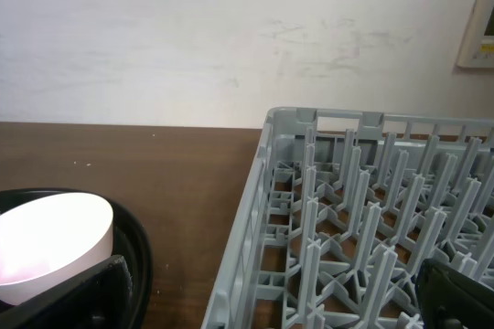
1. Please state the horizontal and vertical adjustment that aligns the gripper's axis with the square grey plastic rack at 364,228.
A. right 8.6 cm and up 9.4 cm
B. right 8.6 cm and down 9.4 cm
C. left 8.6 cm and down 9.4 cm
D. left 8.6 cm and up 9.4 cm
B
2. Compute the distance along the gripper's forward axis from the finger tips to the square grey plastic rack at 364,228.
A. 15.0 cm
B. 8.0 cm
A
